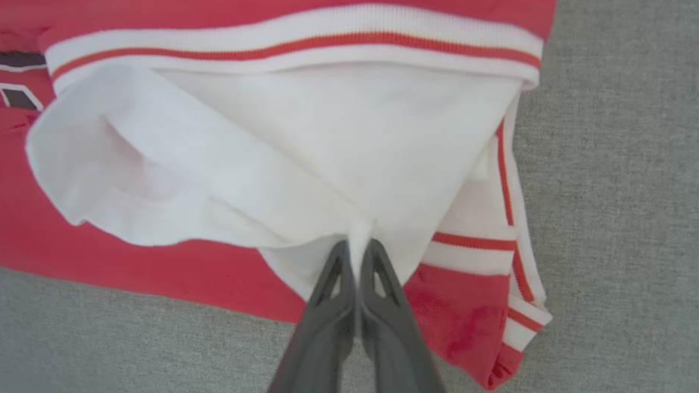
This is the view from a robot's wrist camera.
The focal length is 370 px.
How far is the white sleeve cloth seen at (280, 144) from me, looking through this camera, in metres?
0.135 m.
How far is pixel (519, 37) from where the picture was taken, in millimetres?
I'd estimate 118 mm.
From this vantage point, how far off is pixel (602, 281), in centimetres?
That's 13.1 cm.
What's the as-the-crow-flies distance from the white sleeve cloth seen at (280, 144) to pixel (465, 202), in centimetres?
Approximately 6.9 cm.
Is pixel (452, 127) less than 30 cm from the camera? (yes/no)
Yes.
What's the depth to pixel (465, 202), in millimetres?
129 mm.
